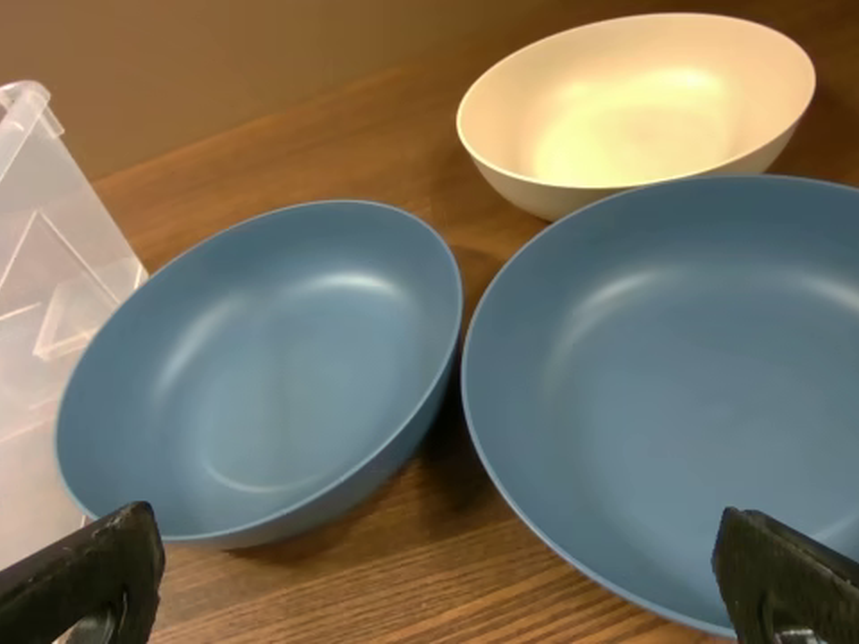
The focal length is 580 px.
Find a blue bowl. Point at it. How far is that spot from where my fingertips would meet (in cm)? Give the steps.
Where the fingertips would meet: pixel (451, 533), depth: about 9.5 cm
Blue bowl: pixel (253, 394), depth: about 31.1 cm
Ahead = object depth - fingertip depth = 31.1 - 9.5 = 21.6 cm
Right of the fingertips: about -10.7 cm
Down from the fingertips: about 0.5 cm
Total distance = sqrt(ahead^2 + right^2 + down^2) = sqrt(21.6^2 + (-10.7)^2 + 0.5^2) = 24.1 cm
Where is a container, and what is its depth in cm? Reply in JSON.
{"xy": [15, 269], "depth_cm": 27.9}
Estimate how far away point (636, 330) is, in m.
0.277
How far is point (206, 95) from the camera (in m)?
0.538
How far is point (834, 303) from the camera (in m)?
0.254
